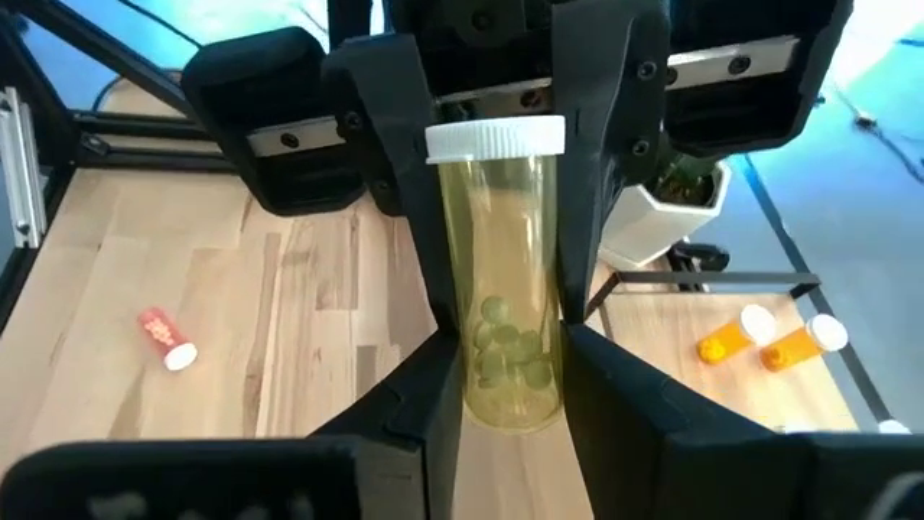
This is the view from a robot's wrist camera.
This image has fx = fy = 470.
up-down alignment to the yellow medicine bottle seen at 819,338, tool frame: down by 4.7 inches
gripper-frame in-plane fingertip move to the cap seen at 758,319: right by 7.8 inches, then down by 4.1 inches
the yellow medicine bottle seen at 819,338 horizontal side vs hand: right
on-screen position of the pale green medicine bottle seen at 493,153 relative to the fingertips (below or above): above
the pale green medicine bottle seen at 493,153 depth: 3.5 inches
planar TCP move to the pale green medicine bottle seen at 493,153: left by 0.3 inches, then up by 1.7 inches
